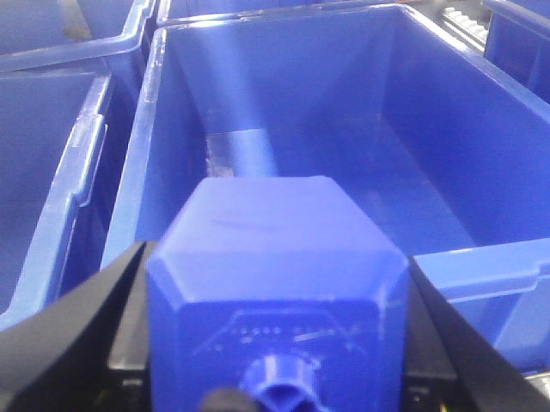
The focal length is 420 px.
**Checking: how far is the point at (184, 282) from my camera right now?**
Somewhere near 2.6 in.

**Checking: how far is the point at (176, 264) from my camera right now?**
Somewhere near 2.8 in.

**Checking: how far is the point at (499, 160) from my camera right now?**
Somewhere near 15.9 in.

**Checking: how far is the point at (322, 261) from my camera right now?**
Somewhere near 2.8 in.

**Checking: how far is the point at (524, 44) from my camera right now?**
Somewhere near 21.2 in.

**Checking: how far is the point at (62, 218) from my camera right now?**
Somewhere near 11.3 in.

